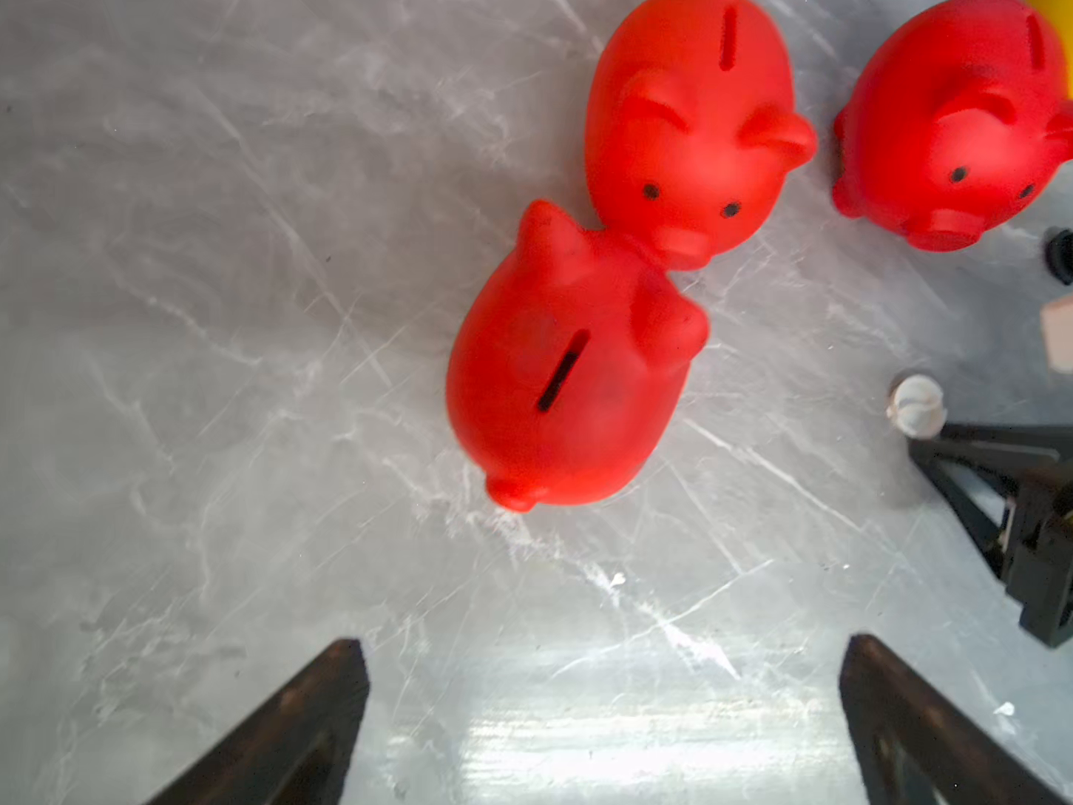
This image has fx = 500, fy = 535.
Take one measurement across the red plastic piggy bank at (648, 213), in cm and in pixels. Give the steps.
True size ≈ 22.7 cm
Edges: (494, 499), (759, 9)
Size in pixels = √((759 − 494)² + (499 − 9)²) = 557 px
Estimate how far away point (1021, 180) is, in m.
0.243
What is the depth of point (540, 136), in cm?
29.7
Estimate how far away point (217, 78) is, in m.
0.273
